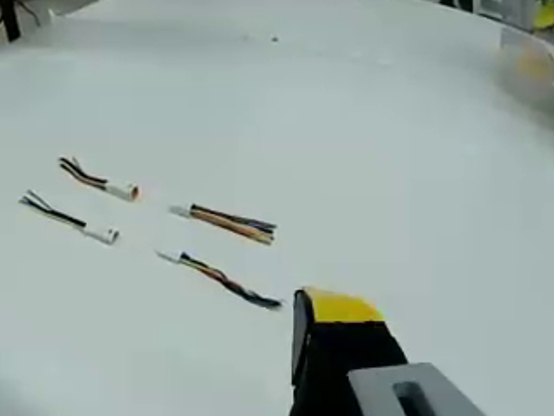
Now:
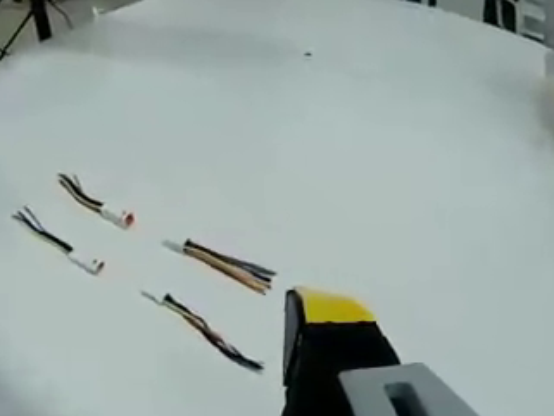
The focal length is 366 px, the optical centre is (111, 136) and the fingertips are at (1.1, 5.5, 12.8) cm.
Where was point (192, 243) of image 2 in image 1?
[198, 207]
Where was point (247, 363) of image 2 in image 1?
[266, 302]
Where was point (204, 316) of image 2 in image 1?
[221, 269]
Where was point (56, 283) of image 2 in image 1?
[70, 255]
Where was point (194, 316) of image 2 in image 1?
[211, 269]
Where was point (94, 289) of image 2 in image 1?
[109, 256]
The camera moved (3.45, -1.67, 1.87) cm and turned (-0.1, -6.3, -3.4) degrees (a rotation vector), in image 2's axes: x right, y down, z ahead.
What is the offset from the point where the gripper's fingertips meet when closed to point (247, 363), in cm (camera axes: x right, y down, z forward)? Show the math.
Same point in image 1: (266, 302)
Lens distortion: large, but it mostly cancels out here
Corrected for the turn = (266, 302) rotated by (0.1, 6.3, 3.4) degrees = (305, 321)
Disparity in x = 305 - 247 = 58 px
Pixels from centre = 305 - 111 = 194 px
Depth = (focal length * move right - pixels from centre * move ahead) / disparity = (366 * 3.45 - 194 * 1.87) / 58 = (1262.7 - 362.78) / 58 = 899.92 / 58 = 15.5 cm
Right of the camera ≈ 7.2 cm
Down from the camera ≈ 11.9 cm
Offset = (right, down, depth) - fingertips = (7.2, 11.9, 15.5) - (1.1, 5.5, 12.8) = (6.1, 6.4, 2.7) cm
Would closing now pinch that exact spot? no
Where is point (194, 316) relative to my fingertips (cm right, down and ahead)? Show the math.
Same point in image 1: (211, 269)
Lens distortion: large, but it mostly cancels out here
Corrected for the turn = (211, 269) rotated by (0.1, 6.3, 3.4) degrees = (247, 280)
Disparity in x = 247 - 194 = 53 px
Pixels from centre = 247 - 111 = 136 px
Depth = (focal length * move right - pixels from centre * move ahead) / disparity = (366 * 3.45 - 136 * 1.87) / 53 = (1262.7 - 254.32) / 53 = 1008.38 / 53 = 19.0 cm
Right of the camera ≈ 4.8 cm
Down from the camera ≈ 10.4 cm
Offset = (right, down, depth) - fingertips = (4.8, 10.4, 19.0) - (1.1, 5.5, 12.8) = (3.7, 4.9, 6.2) cm
Would closing now pinch that exact spot? no
